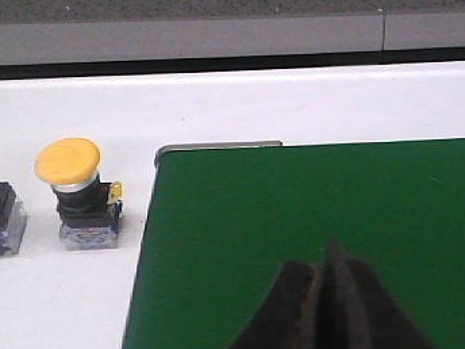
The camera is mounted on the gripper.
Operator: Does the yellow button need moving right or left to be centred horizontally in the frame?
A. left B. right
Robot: B. right
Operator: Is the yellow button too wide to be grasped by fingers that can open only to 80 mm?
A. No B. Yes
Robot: A. No
